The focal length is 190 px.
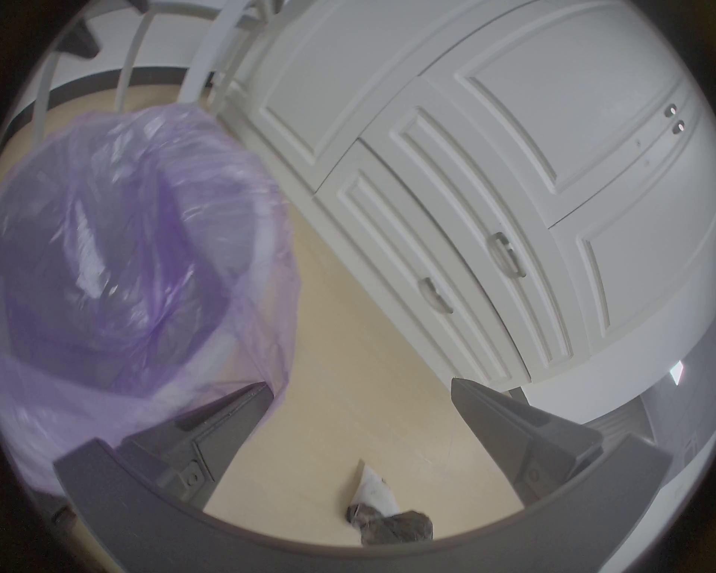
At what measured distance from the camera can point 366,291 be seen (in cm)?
54.9

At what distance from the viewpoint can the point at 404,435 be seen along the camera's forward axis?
37.6 centimetres

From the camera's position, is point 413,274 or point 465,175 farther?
point 413,274

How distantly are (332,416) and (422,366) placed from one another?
0.342 meters

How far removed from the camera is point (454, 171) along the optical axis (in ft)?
1.037

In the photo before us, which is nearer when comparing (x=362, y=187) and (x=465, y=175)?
(x=465, y=175)

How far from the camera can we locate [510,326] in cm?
38.5

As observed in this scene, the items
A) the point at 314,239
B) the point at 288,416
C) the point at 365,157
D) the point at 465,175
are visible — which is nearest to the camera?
the point at 288,416

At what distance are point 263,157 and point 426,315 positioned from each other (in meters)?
0.675

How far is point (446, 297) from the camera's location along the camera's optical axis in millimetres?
439

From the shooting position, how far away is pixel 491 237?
33.5 cm

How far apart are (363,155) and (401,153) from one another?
0.087 m

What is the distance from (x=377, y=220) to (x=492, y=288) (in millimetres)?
302

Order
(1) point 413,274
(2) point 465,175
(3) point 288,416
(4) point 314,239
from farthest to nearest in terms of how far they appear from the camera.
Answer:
(4) point 314,239, (1) point 413,274, (2) point 465,175, (3) point 288,416

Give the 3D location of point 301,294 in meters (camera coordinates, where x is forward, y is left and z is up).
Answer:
(0.403, 0.121, -0.017)

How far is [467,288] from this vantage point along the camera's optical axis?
407 millimetres

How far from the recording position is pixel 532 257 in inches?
12.18

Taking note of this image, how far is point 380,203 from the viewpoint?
0.417 meters

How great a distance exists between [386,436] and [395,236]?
0.444 meters

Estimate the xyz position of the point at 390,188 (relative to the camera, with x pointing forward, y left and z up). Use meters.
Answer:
(0.389, -0.070, 0.214)

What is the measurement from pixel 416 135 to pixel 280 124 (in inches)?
15.21

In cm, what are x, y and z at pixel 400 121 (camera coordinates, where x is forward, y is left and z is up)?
(31.3, -8.5, 33.4)

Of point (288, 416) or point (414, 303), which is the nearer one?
point (288, 416)
